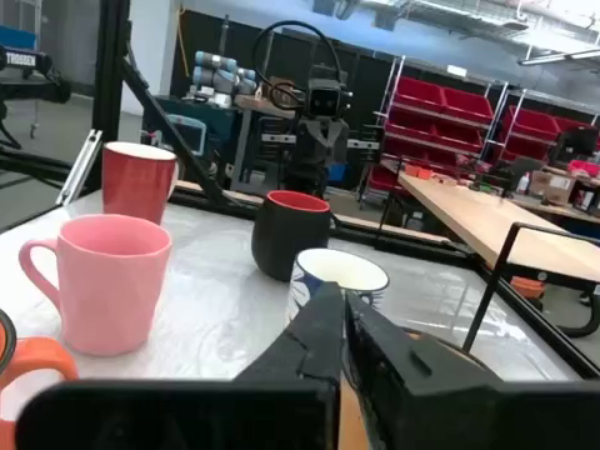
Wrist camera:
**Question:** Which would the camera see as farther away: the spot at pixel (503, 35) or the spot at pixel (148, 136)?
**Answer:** Farther: the spot at pixel (503, 35)

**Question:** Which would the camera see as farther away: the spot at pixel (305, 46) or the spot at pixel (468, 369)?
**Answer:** Farther: the spot at pixel (305, 46)

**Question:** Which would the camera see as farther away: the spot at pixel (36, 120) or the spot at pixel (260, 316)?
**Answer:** Farther: the spot at pixel (36, 120)

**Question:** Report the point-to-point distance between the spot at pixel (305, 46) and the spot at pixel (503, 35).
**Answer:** My estimate is 7.6 ft.

